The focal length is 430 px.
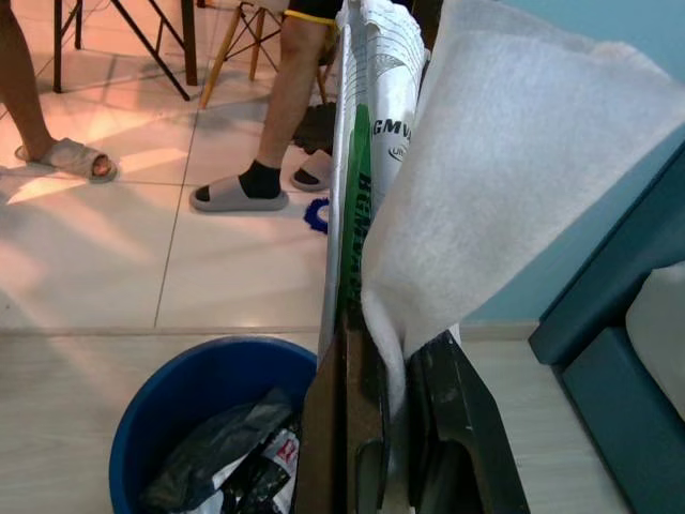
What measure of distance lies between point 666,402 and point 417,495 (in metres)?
0.945

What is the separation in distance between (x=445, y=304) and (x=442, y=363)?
1.0cm

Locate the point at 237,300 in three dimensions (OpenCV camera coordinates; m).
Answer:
(-0.245, 0.112, 0.997)

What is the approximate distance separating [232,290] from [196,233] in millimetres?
206

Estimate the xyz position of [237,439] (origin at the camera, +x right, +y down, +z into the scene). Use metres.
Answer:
(-0.145, 0.255, 0.588)

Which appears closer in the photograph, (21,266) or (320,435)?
(320,435)

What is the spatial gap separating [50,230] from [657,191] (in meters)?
1.280

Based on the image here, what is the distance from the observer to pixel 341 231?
116mm

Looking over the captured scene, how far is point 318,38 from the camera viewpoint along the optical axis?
1.031m

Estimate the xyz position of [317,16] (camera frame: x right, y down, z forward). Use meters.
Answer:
(-0.063, -0.536, 0.999)

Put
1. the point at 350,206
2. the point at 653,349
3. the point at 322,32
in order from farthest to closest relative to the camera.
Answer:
the point at 322,32
the point at 653,349
the point at 350,206

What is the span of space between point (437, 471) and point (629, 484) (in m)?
1.033

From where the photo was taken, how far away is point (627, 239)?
0.839m

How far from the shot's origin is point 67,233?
40.39 inches

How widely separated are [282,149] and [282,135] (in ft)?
0.133

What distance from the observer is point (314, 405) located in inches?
2.73

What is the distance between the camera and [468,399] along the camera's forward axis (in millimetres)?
69

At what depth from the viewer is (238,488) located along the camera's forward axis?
562 mm

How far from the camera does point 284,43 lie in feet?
3.460

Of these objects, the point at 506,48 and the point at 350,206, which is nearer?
the point at 506,48

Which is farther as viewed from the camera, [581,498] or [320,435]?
[581,498]

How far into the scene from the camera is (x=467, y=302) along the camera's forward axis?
0.068 meters

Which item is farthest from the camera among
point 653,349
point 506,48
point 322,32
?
point 322,32
